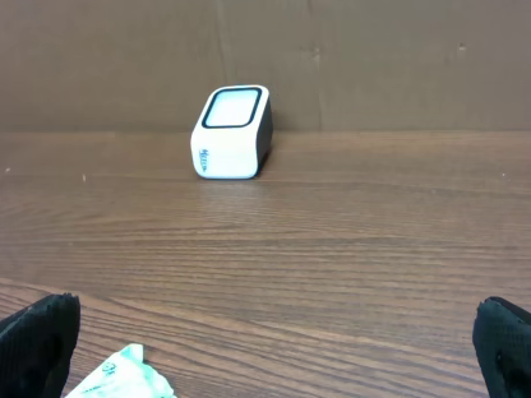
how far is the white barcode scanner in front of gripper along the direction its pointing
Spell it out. Forty-two centimetres.
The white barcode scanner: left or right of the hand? Left.
